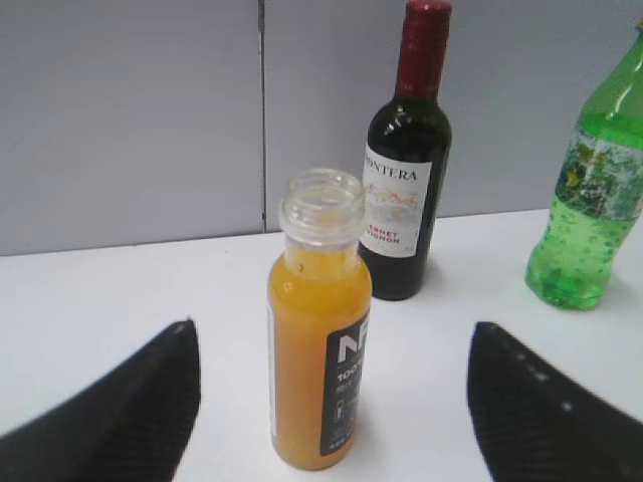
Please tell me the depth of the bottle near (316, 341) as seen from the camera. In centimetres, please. About 21.4 cm.
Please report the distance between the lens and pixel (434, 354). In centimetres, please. About 34.9 cm.
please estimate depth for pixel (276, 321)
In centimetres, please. About 21.7 cm.
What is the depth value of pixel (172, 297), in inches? About 15.1 in.
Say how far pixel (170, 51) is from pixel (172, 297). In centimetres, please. About 18.5 cm.
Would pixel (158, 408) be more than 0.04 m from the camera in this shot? Yep.
